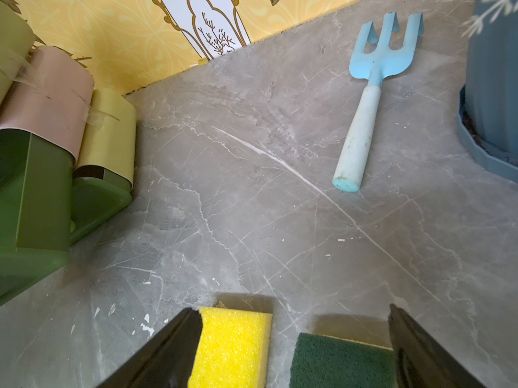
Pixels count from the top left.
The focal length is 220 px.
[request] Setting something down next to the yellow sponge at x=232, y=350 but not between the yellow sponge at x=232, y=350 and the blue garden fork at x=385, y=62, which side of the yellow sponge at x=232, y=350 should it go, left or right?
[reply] left
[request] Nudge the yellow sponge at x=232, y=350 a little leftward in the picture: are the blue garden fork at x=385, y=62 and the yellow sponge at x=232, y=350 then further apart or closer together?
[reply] further apart
